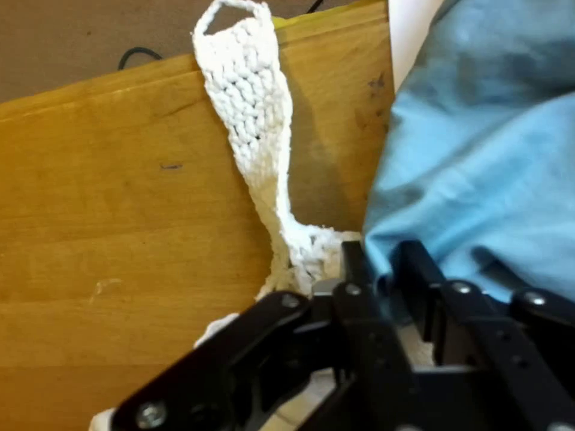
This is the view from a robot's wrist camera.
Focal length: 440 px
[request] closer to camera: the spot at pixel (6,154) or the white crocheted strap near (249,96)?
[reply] the white crocheted strap near (249,96)
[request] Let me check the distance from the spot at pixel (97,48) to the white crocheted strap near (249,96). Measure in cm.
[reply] 107.5 centimeters
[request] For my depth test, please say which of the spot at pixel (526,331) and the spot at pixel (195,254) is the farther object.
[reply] the spot at pixel (195,254)
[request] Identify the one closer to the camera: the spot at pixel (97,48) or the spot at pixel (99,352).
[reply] the spot at pixel (99,352)
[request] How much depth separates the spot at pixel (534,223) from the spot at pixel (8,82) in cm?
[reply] 107.5 centimeters
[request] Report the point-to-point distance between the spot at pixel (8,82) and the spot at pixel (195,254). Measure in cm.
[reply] 126.0 centimeters
